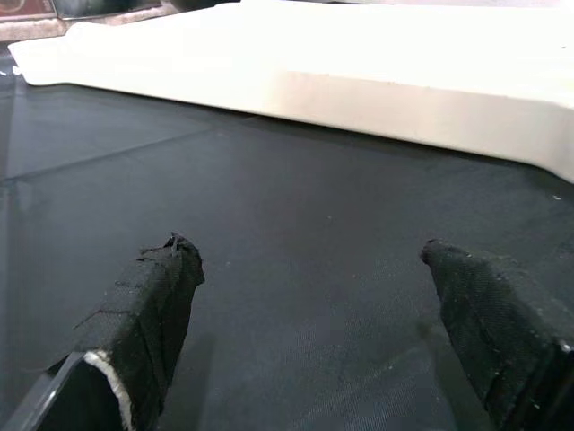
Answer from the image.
Input: Could you estimate how far the spot at pixel 363,329 is from the camera?
Options: 0.141 m | 0.289 m
Output: 0.141 m
Input: Find the real distance, not the image one, between the spot at pixel 363,329 and the spot at pixel 30,155.
Options: 0.565 m | 0.140 m | 0.281 m | 1.133 m
Output: 0.281 m
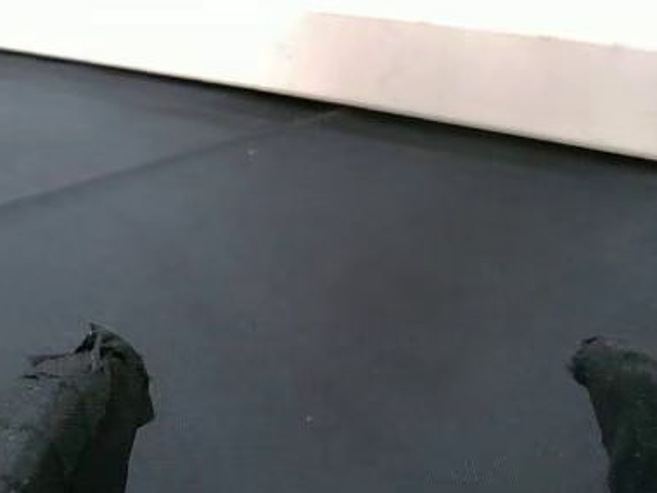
Input: Could you estimate how far the spot at pixel 178,364 is from the camera?
Options: 0.352 m | 0.171 m
Output: 0.171 m
Input: Find the real distance, not the image one, between the spot at pixel 486,270 and the spot at pixel 178,364.
Options: 0.048 m | 0.085 m | 0.027 m
Output: 0.085 m
